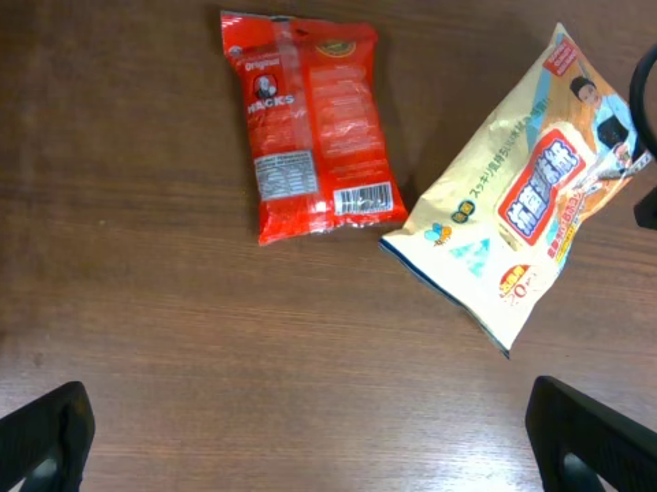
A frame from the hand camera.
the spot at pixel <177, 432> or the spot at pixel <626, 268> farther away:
spot at pixel <626, 268>
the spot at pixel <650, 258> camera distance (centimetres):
38.9
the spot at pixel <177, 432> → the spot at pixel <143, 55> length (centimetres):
28.2
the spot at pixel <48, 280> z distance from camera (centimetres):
31.1
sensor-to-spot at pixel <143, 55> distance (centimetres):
32.5
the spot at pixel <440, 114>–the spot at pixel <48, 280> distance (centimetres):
32.3
